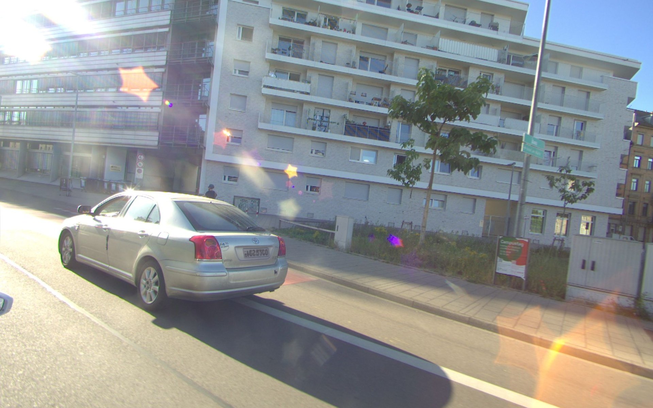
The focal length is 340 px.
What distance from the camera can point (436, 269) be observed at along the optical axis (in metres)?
9.65

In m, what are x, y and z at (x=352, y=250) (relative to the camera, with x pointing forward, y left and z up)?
(11.21, -0.80, -1.21)

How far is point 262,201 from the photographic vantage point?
2888 cm

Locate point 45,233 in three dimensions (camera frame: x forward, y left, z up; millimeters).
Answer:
(9080, 7635, -520)

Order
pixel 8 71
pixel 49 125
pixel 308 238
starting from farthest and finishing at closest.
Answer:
pixel 8 71, pixel 49 125, pixel 308 238

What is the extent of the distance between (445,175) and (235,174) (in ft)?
61.5

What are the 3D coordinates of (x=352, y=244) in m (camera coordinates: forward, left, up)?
(11.39, -0.84, -1.02)

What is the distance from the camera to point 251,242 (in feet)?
12.9

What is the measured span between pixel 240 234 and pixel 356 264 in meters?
5.44

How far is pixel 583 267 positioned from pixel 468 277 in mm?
2399

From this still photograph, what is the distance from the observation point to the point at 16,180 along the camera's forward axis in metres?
36.3

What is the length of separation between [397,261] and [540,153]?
182 inches

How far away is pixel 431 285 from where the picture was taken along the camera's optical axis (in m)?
7.57

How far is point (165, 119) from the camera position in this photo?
94.9ft

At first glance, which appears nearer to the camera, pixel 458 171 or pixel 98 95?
pixel 458 171

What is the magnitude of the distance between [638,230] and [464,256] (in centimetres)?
5970

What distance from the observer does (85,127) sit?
3164 cm

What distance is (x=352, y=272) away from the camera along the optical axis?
26.8 ft

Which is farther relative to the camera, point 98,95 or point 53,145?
point 53,145

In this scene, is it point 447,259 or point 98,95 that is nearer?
point 447,259

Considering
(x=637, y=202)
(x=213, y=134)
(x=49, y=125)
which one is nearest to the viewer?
(x=213, y=134)

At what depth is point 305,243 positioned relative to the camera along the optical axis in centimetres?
1235

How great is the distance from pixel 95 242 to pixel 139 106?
2880 centimetres
